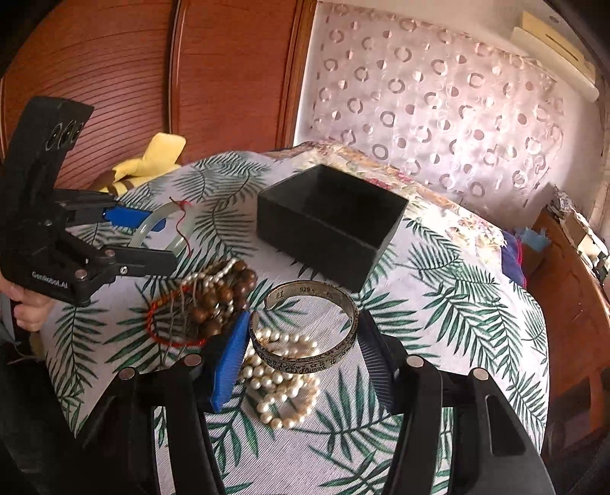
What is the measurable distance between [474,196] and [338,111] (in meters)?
1.429

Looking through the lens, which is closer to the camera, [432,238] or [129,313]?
[129,313]

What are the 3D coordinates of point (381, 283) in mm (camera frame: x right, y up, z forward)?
(80, -27, 230)

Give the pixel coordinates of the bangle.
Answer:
(147, 227)

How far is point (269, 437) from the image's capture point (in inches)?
4.64

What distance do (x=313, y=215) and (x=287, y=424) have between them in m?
0.244

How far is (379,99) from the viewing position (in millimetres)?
1595

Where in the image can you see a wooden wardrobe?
(114, 76)

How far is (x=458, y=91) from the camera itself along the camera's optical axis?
117.4cm

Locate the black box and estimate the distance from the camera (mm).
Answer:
(317,236), 202 mm

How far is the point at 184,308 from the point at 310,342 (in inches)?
4.20

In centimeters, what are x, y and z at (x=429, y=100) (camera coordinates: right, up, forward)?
(100.5, 125.3, 137.0)

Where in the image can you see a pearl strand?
[282, 381]

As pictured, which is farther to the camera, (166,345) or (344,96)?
(344,96)

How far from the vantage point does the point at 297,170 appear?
16.04 inches

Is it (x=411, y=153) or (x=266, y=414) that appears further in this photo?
(x=411, y=153)

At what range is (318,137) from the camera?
2.102m

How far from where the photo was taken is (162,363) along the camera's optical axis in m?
0.141

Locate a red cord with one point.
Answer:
(168, 335)

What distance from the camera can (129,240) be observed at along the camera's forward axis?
227mm

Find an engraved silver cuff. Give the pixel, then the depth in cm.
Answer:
(305, 364), 9.9 cm

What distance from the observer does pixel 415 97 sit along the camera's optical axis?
55.94 inches

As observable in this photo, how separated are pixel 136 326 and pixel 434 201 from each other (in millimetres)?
1325
